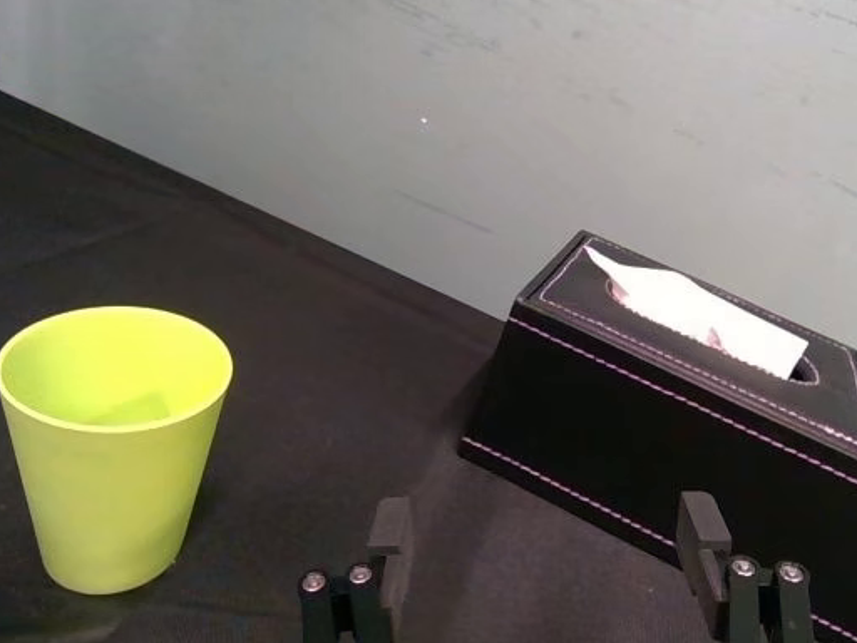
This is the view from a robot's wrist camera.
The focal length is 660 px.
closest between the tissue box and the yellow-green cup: yellow-green cup
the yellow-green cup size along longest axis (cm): 9.5
